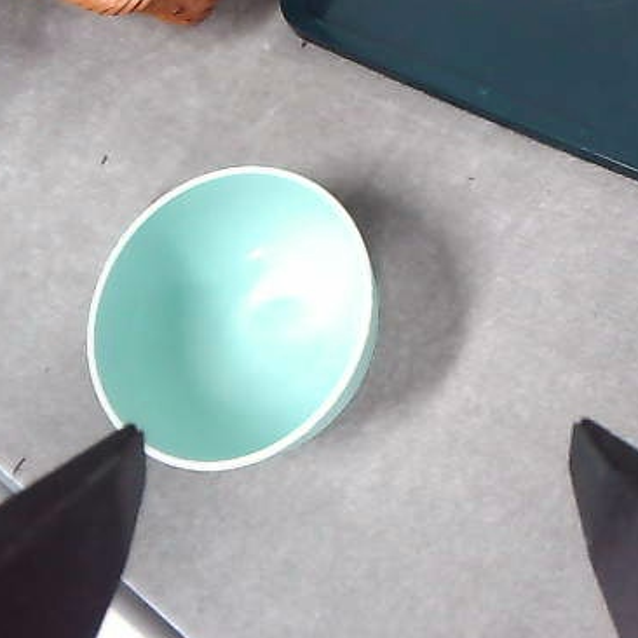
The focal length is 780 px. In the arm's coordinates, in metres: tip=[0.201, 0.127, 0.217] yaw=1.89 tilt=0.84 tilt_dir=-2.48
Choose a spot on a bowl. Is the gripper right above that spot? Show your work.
Bowl: at (234, 316)
Spot straight below the gripper: (543, 536)
Offset right in the image ≈ -0.121 m
Offset up in the image ≈ 0.090 m
Image right, in the arm's axes = (cos(yaw), sin(yaw)) = (cos(1.89), sin(1.89)) = (-0.314, 0.949)
Image up, in the arm's axes = (-sin(yaw), cos(yaw)) = (-0.949, -0.314)
Move = offset right × image right + offset up × image up = -0.121 × (-0.314, 0.949) + 0.090 × (-0.949, -0.314) = (-0.047, -0.143) m
Target = tip + move = (0.201, 0.127) + (-0.047, -0.143) = (0.154, -0.016) m
Length of the move = √((-0.047)² + (-0.143)²) = 0.151 m
Lined up (within 0.02 m)? 0.151 ≥ 0.02, so no
